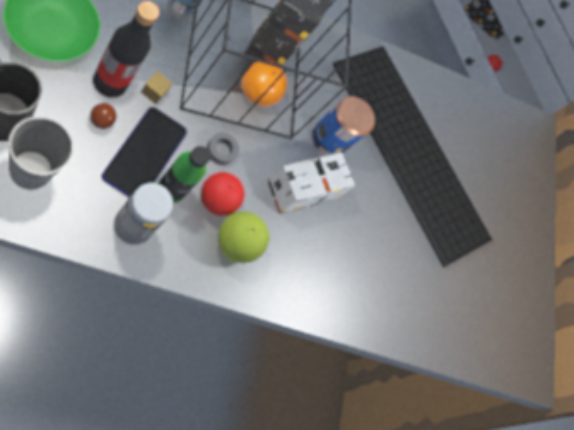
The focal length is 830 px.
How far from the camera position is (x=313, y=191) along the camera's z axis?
1.377 meters

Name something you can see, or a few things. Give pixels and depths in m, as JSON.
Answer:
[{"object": "keyboard", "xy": [415, 157], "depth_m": 1.562}, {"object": "jar", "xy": [142, 214], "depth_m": 1.196}, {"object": "bottle", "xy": [125, 53], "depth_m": 1.231}]

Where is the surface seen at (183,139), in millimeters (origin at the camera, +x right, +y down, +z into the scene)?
(-172, -127, 1382)

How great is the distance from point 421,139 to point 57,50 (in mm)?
688

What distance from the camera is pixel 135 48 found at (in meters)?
1.224

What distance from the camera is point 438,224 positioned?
1535 millimetres

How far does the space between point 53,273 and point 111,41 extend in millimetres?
996

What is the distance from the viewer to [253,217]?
4.326ft

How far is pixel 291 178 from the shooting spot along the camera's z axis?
136.8cm

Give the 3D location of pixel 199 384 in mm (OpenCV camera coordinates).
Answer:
(-220, 422, 2161)

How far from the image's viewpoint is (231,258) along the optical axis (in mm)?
1320

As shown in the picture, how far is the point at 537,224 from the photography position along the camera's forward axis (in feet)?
5.436

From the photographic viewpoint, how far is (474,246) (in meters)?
1.555

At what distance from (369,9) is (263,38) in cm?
147.9

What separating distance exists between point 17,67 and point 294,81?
0.514 meters
